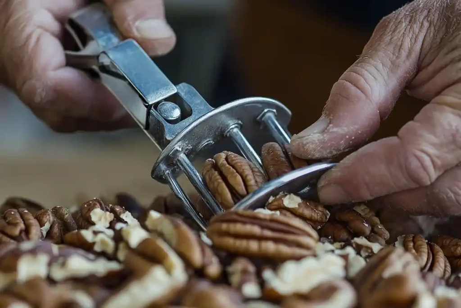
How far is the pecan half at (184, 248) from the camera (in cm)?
28.9
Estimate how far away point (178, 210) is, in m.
0.368
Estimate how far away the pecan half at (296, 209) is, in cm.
32.3
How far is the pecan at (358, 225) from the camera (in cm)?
33.3
